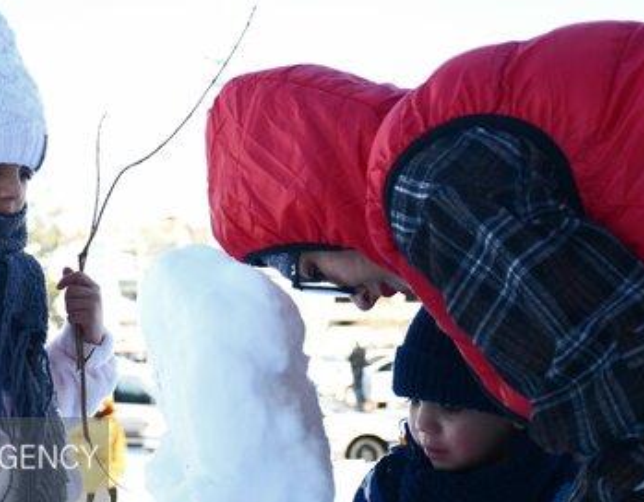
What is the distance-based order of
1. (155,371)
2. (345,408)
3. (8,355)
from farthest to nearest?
(345,408), (8,355), (155,371)

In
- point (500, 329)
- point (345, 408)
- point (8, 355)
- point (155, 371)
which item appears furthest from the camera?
point (345, 408)

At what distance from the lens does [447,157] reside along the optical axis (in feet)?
4.44

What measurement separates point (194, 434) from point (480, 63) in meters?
0.58

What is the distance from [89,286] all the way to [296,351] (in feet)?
4.56

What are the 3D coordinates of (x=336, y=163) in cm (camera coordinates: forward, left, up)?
(156, -2, 12)

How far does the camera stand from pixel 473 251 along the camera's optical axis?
1.33 m

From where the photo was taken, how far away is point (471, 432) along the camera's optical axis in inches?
85.5

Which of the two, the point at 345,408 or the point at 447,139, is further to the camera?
the point at 345,408

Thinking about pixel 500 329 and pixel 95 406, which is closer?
pixel 500 329

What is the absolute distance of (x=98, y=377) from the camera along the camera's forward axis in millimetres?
2974

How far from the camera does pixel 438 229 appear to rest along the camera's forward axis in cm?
134

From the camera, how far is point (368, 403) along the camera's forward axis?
1293cm

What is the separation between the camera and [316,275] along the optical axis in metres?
1.72

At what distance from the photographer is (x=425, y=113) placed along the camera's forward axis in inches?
55.0

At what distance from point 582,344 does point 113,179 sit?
3.95 feet

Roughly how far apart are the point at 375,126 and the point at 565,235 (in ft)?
1.15

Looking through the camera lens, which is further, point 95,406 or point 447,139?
point 95,406

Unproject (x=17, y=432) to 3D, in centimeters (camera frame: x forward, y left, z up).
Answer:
(253, 65, -39)

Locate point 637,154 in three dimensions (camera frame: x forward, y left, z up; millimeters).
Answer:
(1340, -355, 109)

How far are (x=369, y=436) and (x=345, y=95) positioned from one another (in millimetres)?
9111

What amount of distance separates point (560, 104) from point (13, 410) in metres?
1.57

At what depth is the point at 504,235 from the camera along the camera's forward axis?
4.28 ft
